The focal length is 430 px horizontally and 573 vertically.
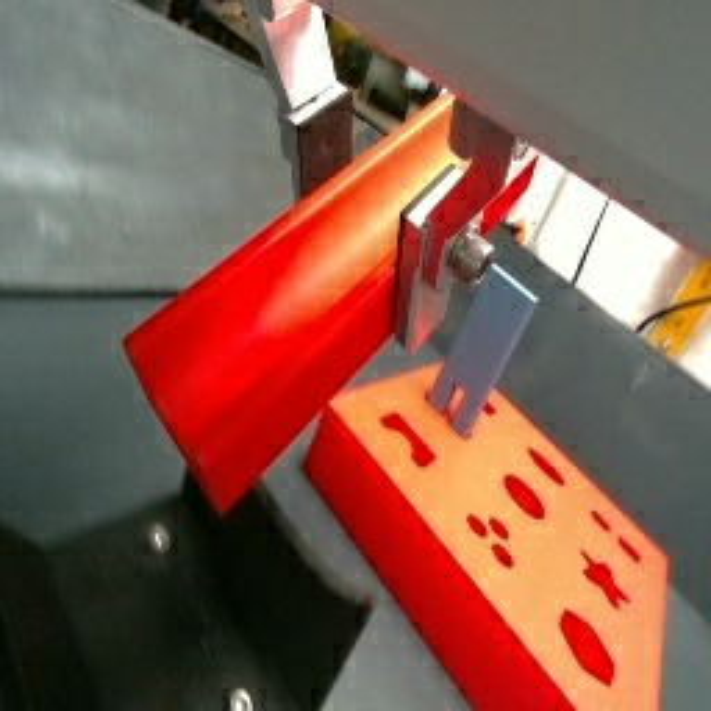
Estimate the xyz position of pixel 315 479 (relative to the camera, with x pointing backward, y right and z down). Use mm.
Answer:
(-315, -23, 67)

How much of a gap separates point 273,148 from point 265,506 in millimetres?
397

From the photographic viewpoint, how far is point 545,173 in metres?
0.62

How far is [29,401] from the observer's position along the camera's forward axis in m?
0.26

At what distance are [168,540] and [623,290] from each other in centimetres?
57.7

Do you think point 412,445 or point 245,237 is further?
point 245,237

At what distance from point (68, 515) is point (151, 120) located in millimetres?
290

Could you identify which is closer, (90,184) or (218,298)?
(218,298)

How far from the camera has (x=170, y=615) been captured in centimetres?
20.3

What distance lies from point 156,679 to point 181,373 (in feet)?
0.45

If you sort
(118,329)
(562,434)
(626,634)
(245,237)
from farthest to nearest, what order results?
(562,434) → (245,237) → (118,329) → (626,634)

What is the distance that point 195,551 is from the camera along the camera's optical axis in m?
0.23

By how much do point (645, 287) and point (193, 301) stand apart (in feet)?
1.99

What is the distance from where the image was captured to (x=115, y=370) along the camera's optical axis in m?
0.30

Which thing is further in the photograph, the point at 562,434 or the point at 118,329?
the point at 562,434

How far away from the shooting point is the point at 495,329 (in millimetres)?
328

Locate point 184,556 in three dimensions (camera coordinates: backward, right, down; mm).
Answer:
(-225, -85, 79)

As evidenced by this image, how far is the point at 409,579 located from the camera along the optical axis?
0.890ft

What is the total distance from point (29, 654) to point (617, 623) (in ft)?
1.04

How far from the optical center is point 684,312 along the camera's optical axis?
1.643 feet

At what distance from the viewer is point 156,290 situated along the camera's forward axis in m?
0.38

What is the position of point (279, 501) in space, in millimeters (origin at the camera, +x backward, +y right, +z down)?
(-291, -46, 74)

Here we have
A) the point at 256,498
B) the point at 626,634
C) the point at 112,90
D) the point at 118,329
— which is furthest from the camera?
the point at 112,90
